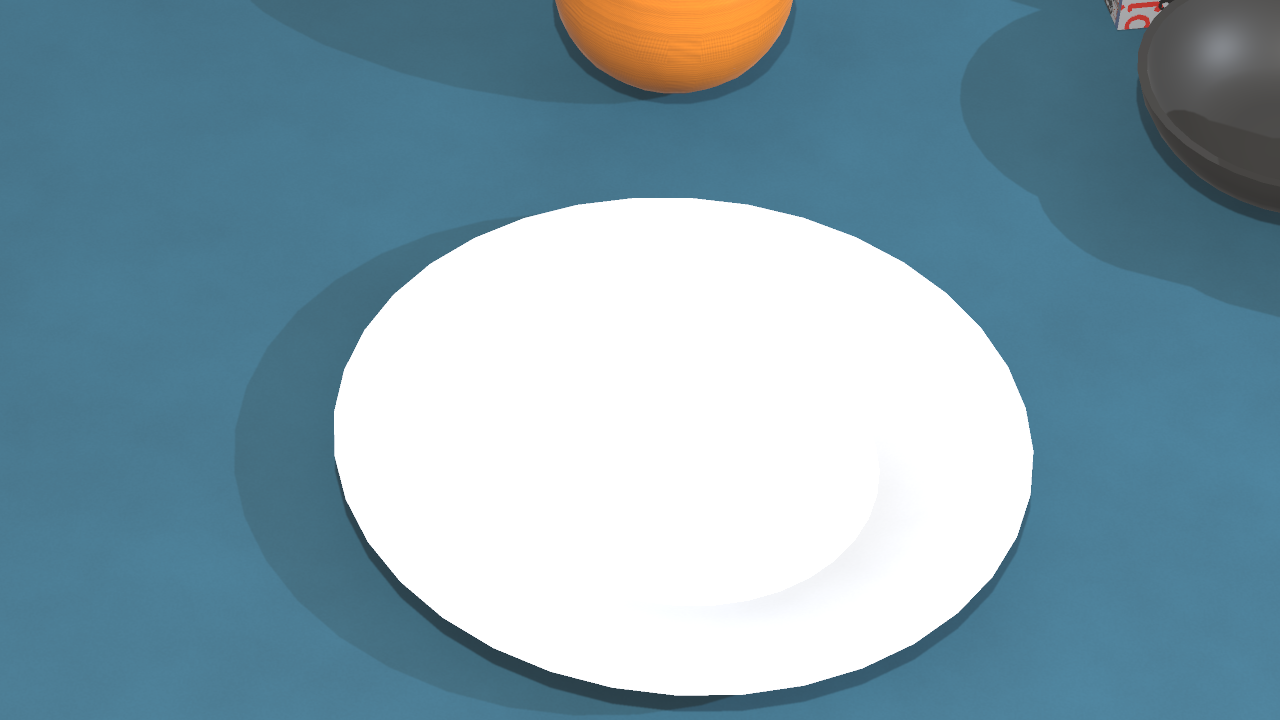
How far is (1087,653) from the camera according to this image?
1135 millimetres

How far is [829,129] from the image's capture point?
1.287 metres

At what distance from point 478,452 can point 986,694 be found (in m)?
0.162

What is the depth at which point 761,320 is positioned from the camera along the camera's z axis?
1.215 m

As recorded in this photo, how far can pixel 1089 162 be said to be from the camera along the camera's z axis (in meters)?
1.282

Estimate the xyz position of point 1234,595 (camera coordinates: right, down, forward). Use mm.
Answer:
(166, 66, 1153)

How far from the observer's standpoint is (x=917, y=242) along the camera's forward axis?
4.107 ft

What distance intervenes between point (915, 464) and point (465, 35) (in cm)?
23.4

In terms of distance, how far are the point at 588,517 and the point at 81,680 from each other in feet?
0.491

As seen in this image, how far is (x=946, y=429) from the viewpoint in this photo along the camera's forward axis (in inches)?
46.41

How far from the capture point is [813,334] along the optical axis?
121.0 centimetres

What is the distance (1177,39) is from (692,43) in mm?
158

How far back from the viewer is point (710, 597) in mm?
1137

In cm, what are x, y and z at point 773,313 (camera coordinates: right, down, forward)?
(3.9, -1.4, 121.5)

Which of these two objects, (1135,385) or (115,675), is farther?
(1135,385)

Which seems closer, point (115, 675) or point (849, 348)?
point (115, 675)

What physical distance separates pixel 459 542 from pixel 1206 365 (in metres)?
0.237

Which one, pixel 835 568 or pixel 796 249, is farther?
pixel 796 249

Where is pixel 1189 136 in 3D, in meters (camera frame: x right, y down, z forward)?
(0.171, -0.069, 1.283)

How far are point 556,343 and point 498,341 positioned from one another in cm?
1.8

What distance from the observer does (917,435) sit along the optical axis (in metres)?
1.180
